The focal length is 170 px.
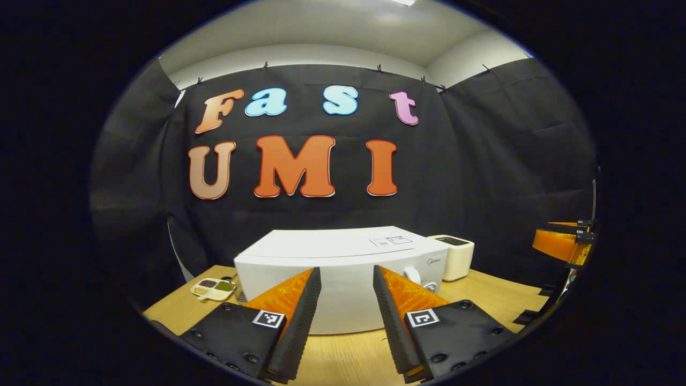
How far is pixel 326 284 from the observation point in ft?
0.798

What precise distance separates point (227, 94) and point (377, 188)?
1.053 metres

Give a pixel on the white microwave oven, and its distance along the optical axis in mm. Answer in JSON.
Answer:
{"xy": [343, 279], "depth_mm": 249}

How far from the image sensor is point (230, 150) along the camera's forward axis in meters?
0.666

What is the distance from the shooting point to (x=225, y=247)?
0.678 meters

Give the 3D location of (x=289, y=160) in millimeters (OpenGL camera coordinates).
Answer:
(-232, 175, -724)

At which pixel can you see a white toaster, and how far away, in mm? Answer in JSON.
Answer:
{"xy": [454, 255], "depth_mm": 455}

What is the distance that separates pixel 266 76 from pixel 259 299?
117.6 cm

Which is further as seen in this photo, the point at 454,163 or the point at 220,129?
the point at 454,163

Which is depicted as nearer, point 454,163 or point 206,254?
point 206,254

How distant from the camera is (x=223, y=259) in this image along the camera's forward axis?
680 mm

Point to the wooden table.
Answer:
(482, 301)

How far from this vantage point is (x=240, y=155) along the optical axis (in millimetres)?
681

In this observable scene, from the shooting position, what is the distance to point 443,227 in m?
0.788

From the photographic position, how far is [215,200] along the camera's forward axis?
659 mm

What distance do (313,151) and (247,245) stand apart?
0.591 m

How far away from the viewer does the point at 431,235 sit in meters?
0.786

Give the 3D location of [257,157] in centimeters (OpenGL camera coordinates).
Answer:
(-38.3, 19.0, -69.7)

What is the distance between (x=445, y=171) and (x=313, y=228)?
2.508 feet

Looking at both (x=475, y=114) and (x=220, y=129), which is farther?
(x=475, y=114)
